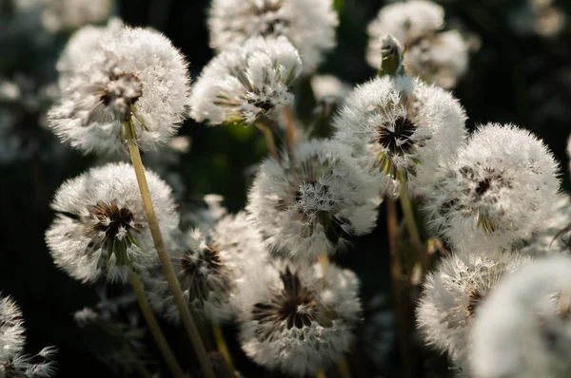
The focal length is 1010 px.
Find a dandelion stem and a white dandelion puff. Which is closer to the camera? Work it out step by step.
Dandelion stem: at (411, 222), depth ≈ 32.4 cm
White dandelion puff: at (120, 89), depth ≈ 28.7 cm
Depths: 28.7 < 32.4
Closer to the camera: white dandelion puff
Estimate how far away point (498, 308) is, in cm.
22.0
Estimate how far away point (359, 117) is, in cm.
30.7
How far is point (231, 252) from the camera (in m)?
0.332
